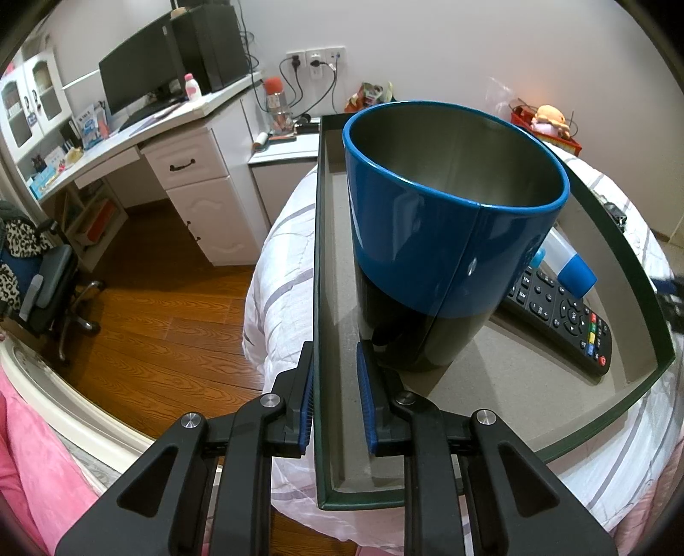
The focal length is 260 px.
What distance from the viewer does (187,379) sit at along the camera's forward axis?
2.780 ft

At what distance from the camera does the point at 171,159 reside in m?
0.682

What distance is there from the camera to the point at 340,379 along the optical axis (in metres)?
0.134

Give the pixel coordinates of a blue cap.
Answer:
[575,274]

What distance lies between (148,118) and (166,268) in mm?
775

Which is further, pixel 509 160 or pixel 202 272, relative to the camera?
pixel 202 272

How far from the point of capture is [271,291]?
17.9cm

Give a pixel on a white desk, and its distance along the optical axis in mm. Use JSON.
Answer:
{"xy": [171, 141], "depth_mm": 624}

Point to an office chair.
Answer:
[38, 278]

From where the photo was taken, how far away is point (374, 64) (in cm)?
80.0

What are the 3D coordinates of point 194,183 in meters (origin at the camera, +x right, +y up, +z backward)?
(-0.480, 0.336, -0.774)

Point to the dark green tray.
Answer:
[318,265]

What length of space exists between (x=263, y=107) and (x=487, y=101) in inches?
38.40

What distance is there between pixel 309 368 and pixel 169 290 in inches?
50.62

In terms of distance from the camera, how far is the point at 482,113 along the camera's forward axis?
2.81 inches

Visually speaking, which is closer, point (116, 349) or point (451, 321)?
point (451, 321)

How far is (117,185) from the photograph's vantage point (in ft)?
4.542

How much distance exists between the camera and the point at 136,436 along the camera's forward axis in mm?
560

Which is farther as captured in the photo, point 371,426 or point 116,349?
point 116,349

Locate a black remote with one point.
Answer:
[564,317]

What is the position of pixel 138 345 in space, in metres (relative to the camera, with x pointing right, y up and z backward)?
(-0.903, -0.297, -0.945)

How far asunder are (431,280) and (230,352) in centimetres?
96.8
